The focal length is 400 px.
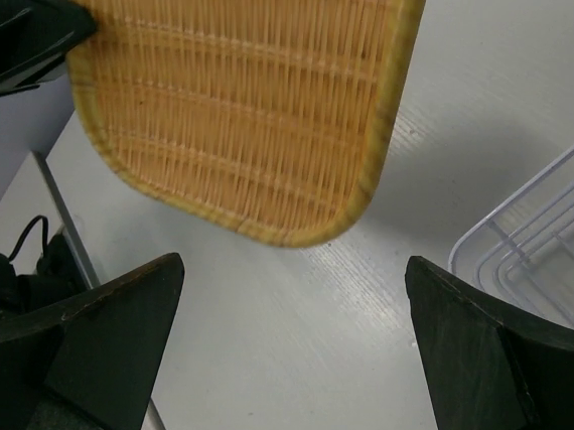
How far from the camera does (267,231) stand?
0.217 metres

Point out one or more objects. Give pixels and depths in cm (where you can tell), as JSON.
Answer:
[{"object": "rounded-square orange woven plate", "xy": [248, 95], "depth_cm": 20.1}, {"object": "clear dish rack", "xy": [551, 236]}]

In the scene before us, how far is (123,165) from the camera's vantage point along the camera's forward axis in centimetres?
25.5

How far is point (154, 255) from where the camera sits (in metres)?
0.491

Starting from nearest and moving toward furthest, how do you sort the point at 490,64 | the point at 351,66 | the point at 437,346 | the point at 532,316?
the point at 532,316, the point at 437,346, the point at 351,66, the point at 490,64

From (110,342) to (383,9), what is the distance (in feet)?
0.483

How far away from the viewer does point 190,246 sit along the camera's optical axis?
0.460 m

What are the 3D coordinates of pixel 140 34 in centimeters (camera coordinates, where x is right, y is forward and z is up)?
(-7.9, 21.7, 9.8)

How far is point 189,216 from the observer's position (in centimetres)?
46.9

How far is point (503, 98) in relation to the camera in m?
0.295

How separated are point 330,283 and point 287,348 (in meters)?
0.075

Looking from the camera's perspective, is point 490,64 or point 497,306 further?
point 490,64

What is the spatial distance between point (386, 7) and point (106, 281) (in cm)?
50.1

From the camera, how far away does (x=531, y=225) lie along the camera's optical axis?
0.271 metres

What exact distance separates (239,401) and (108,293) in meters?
0.326

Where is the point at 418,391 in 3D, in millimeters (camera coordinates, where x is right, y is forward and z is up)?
(100, 295, -134)

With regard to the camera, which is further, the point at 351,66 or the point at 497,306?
the point at 351,66

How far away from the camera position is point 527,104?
28.4 cm
